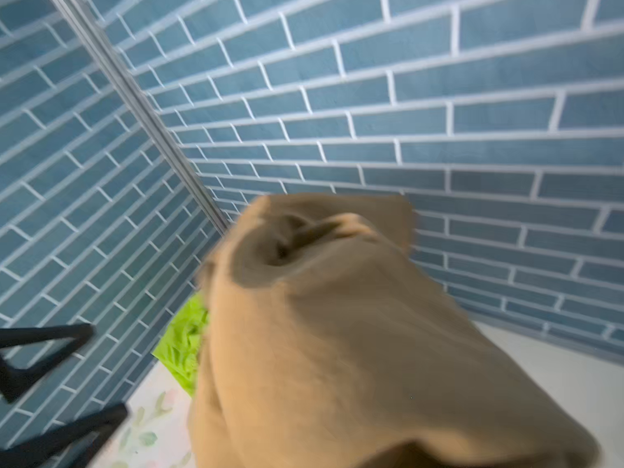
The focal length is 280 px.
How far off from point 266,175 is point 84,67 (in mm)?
409

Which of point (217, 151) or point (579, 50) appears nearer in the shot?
point (579, 50)

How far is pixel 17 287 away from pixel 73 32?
0.47 metres

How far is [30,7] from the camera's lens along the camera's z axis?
458 mm

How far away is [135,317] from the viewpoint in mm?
684

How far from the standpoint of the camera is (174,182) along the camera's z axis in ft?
2.38

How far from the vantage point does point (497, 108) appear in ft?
1.02

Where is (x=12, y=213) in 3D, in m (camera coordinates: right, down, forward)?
(-0.552, -0.036, 0.468)

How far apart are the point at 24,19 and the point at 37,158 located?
21.5 cm

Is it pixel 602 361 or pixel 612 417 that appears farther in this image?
pixel 602 361

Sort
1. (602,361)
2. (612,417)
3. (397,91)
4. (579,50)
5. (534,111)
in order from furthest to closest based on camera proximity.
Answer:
(602,361)
(612,417)
(397,91)
(534,111)
(579,50)

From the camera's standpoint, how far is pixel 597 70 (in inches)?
10.08

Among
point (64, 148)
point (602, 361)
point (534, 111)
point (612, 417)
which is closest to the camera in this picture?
point (534, 111)

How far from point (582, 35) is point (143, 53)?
0.61 metres

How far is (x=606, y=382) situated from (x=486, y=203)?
31.6 centimetres

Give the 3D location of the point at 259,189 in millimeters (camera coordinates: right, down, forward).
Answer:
(-125, -95, 644)

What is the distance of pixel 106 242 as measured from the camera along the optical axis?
23.80 inches

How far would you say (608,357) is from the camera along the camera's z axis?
0.45m

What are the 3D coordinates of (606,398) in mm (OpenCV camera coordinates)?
(418, 220, 421)

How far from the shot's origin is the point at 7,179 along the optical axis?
0.46 meters

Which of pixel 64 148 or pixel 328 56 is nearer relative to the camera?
pixel 328 56

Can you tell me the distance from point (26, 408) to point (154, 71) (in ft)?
2.29

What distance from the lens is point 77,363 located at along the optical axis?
1.913 ft
